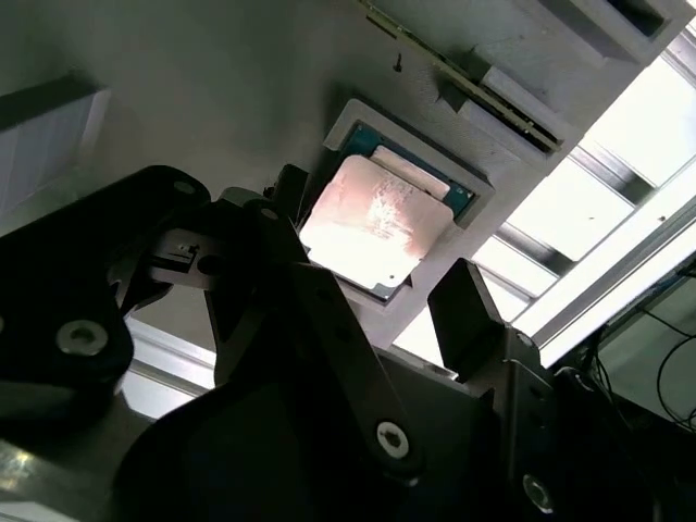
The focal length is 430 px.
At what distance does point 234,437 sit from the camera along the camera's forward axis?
0.207ft

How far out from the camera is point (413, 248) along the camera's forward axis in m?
0.151

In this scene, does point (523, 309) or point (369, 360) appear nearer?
point (369, 360)

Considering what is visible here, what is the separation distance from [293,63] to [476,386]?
10.9 centimetres

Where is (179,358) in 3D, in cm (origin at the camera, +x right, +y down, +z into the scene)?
(-8.4, 5.1, 21.6)

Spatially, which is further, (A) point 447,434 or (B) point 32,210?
(B) point 32,210

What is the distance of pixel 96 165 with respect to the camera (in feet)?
0.501

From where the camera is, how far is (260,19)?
0.128 m

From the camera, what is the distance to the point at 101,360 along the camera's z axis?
6.2 cm

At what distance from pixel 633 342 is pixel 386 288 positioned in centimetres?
123.6

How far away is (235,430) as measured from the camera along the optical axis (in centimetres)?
6.4

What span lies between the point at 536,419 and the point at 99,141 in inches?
6.17

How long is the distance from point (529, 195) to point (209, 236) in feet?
0.392

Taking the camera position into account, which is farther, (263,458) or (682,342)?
(682,342)

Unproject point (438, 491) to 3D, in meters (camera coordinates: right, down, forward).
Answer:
(0.014, 0.037, 0.067)

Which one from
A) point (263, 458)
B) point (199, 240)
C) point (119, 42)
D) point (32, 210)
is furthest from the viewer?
point (32, 210)

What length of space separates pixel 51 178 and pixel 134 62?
0.150 feet

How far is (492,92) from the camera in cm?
11.8

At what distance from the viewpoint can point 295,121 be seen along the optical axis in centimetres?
14.4

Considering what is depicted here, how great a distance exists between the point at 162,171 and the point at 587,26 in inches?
4.64

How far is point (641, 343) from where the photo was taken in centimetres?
113.1

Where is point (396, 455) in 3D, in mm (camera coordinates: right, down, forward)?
(7, 29, 64)

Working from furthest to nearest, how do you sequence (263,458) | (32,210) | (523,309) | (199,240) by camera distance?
(523,309) > (32,210) > (199,240) > (263,458)
